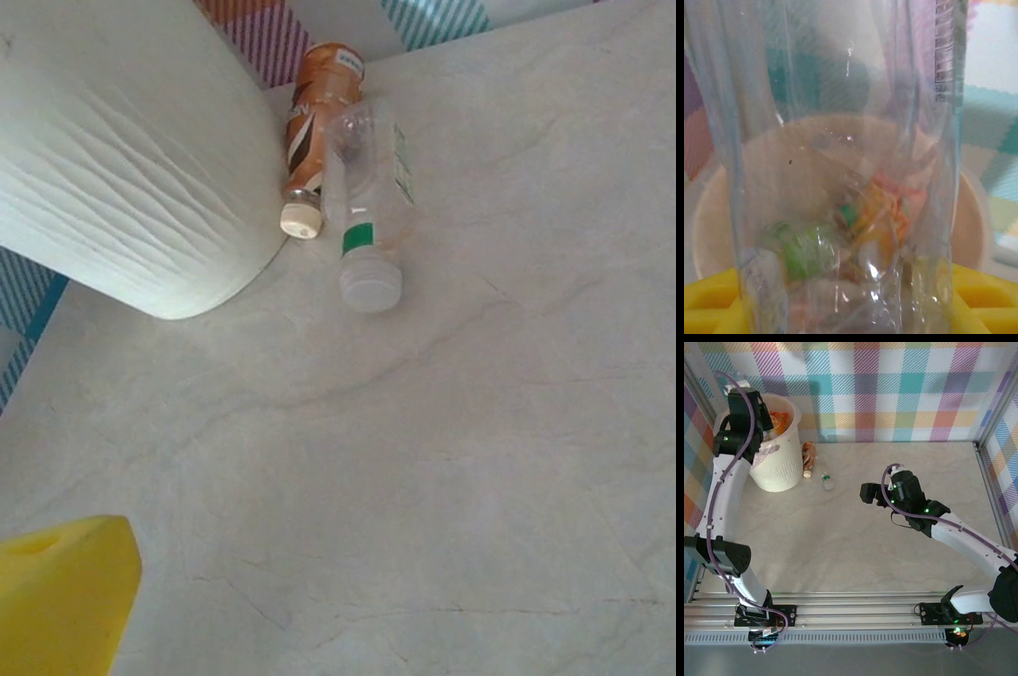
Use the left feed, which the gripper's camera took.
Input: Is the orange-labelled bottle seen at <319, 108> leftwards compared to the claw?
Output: yes
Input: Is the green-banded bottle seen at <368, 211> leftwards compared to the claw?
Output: yes
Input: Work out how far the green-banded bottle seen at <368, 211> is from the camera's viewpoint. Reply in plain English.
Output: In this image, the depth of the green-banded bottle seen at <368, 211> is roughly 15.7 in.
